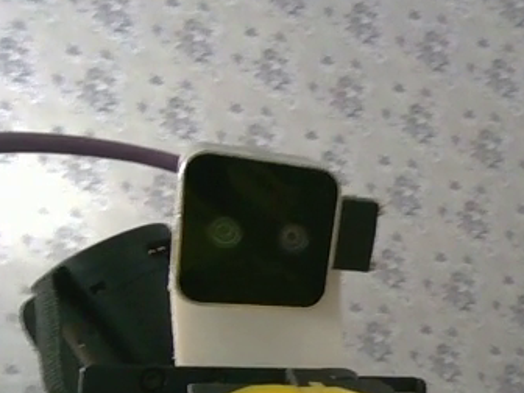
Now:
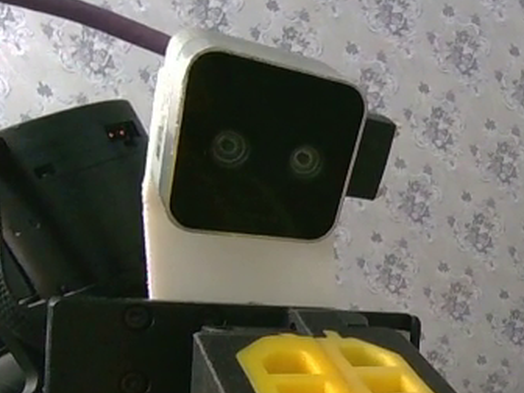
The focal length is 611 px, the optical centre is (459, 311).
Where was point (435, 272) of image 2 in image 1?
[488, 356]
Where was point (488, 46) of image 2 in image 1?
[510, 138]
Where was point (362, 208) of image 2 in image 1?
[409, 303]
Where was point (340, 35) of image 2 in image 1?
[373, 150]
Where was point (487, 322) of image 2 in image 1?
out of view
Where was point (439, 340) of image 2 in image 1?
out of view
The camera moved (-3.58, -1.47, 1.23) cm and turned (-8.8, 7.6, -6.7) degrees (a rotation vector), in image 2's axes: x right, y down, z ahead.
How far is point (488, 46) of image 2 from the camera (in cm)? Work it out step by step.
In image 1: (510, 138)
Lens distortion: small
Without the rotation = (510, 138) rotated by (8.8, -7.6, 6.7) degrees = (456, 35)
Shift in x = 456 − 488 = -32 px
Pixels from centre = 456 − 459 = -3 px
Depth = (focal length × move right − pixels from centre × move ahead) / shift = (611 × (-3.58) − (-3) × 1.23) / (-32) = (-2187.38 − (-3.69)) / (-32) = -2183.69 / (-32) = 68.2 cm
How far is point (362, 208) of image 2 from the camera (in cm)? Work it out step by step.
In image 1: (409, 303)
Lens distortion: small
Without the rotation = (409, 303) rotated by (8.8, -7.6, 6.7) degrees = (332, 196)
Shift in x = 332 − 362 = -30 px
Pixels from centre = 332 − 459 = -127 px
Depth = (focal length × move right − pixels from centre × move ahead) / shift = (611 × (-3.58) − (-127) × 1.23) / (-30) = (-2187.38 − (-156.21)) / (-30) = -2031.17 / (-30) = 67.7 cm
